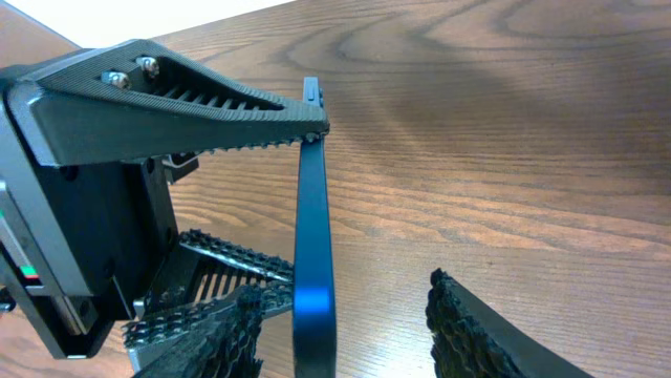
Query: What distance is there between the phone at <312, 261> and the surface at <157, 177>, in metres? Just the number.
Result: 0.11
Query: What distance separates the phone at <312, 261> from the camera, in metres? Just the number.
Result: 0.07
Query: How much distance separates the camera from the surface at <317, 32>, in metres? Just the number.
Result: 0.48
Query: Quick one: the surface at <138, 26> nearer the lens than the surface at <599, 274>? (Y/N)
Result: N.
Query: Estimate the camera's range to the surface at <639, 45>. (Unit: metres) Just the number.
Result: 0.32
